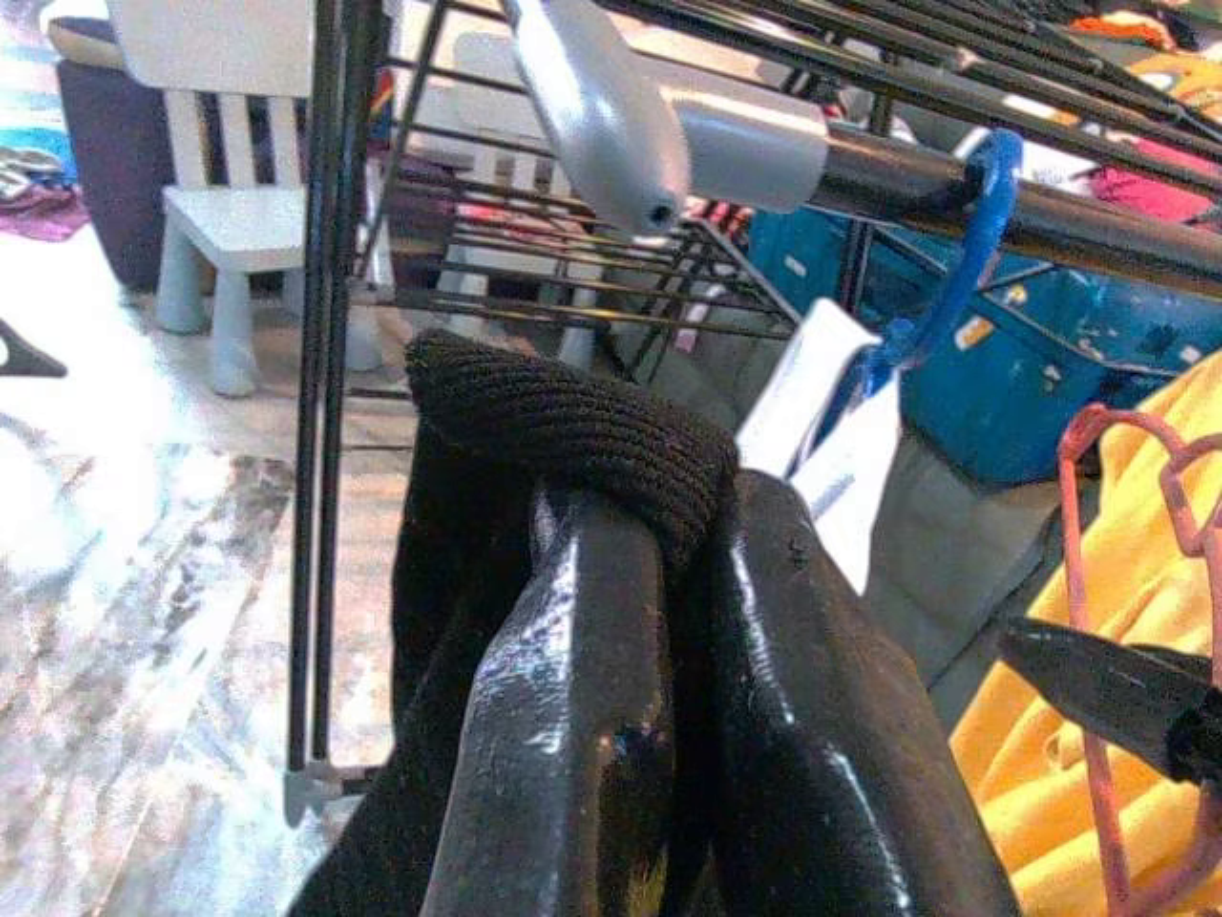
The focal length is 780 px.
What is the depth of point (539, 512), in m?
0.079
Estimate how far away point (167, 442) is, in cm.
125.1
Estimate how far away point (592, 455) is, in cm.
7.4
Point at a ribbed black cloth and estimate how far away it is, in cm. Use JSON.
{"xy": [545, 419], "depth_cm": 7.6}
